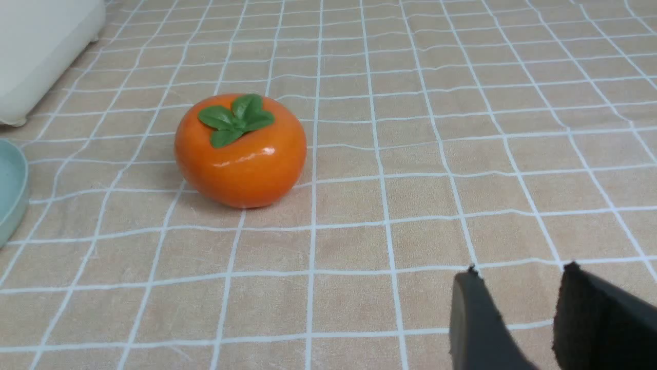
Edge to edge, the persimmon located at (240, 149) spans 8.3 centimeters.
